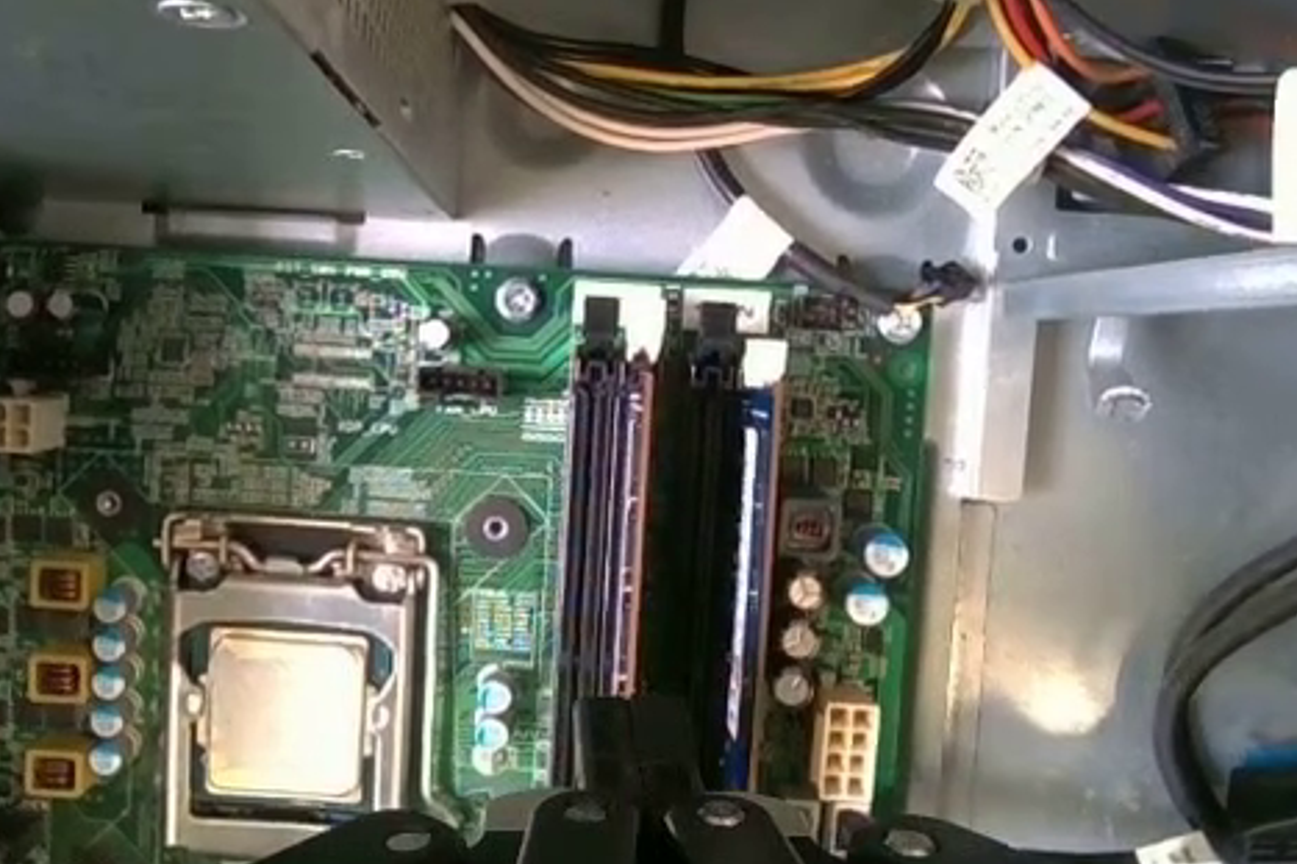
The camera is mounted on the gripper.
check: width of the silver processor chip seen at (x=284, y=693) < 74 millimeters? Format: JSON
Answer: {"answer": true}
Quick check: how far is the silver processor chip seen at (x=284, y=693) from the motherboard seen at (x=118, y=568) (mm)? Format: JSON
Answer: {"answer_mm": 40}
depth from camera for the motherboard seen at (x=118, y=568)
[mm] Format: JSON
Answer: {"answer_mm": 211}
